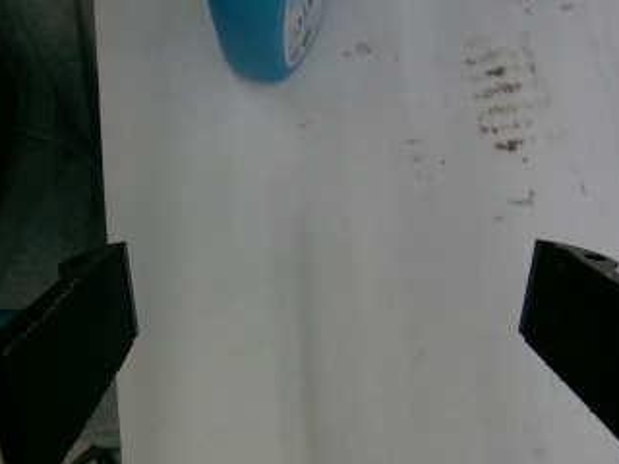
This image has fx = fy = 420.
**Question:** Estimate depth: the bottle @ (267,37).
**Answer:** 20.3 cm.

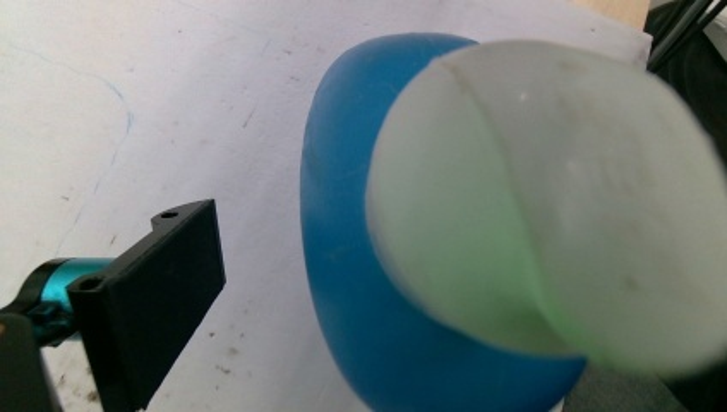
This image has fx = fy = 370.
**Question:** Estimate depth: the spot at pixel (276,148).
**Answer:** 23.3 cm.

